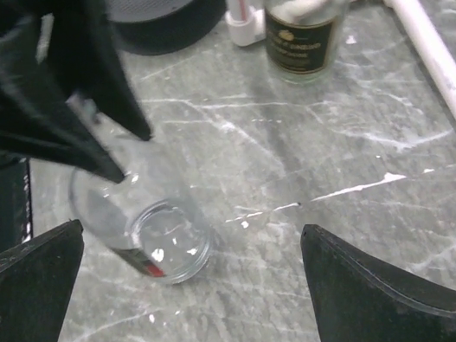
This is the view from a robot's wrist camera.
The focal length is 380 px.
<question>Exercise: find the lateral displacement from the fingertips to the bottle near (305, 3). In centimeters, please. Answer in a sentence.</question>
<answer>The side offset from the fingertips to the bottle near (305, 3) works out to 9.4 cm right.</answer>
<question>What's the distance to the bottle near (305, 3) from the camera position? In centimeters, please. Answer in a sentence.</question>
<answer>The bottle near (305, 3) appears at a camera distance of 32.9 cm.</answer>
